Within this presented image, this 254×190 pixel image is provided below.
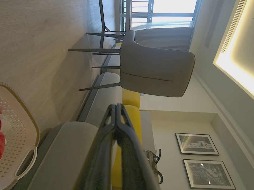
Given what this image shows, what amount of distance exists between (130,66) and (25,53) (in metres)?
0.694

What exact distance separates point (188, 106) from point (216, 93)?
823 millimetres

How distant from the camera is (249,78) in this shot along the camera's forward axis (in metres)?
2.144

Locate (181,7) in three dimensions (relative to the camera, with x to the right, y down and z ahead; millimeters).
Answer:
(1469, -2358, 3401)

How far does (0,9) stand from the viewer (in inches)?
16.97

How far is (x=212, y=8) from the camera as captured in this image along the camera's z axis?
3001 mm

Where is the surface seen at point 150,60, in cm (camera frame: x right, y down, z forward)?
(17.4, -26.3, 97.4)

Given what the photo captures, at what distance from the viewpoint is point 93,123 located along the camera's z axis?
1088mm

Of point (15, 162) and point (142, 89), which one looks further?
point (142, 89)

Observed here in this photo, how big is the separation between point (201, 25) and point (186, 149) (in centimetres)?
298.8

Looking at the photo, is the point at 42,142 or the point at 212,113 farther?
the point at 212,113

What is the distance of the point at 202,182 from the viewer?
82.00 inches

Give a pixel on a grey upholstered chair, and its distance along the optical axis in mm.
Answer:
[157,71], 993 mm

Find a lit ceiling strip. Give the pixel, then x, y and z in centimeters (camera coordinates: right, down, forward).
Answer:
(249,78), at (200.7, -26.2, 214.0)

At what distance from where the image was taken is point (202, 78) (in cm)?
355.3

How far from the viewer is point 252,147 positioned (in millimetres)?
2098

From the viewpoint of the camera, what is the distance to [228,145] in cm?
245.7

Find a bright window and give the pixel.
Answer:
[172,7]

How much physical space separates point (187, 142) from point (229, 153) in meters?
0.727

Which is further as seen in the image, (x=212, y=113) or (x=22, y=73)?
(x=212, y=113)
